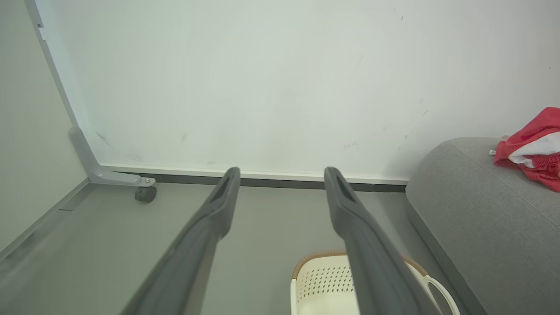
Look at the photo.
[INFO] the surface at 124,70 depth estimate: 566 mm
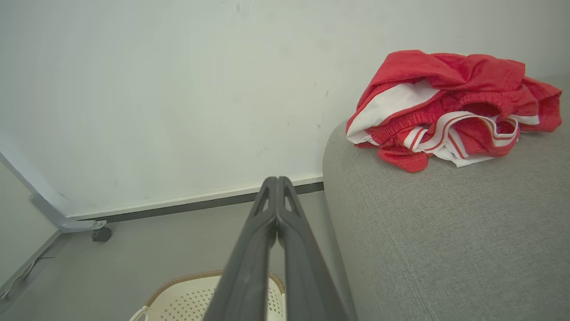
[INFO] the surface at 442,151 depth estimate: 285 mm
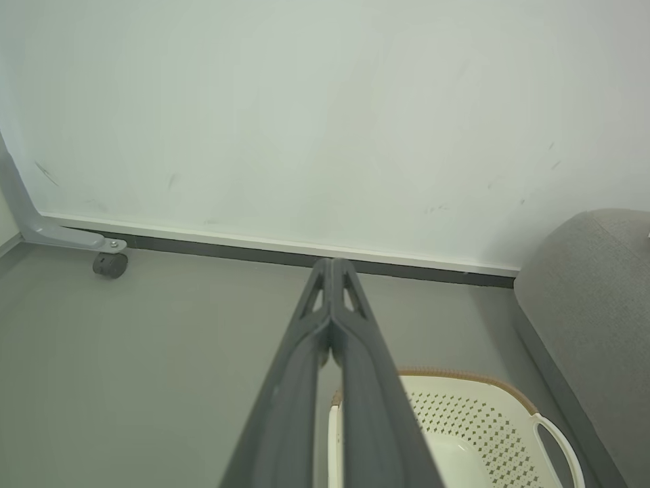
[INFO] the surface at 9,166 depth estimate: 586 mm
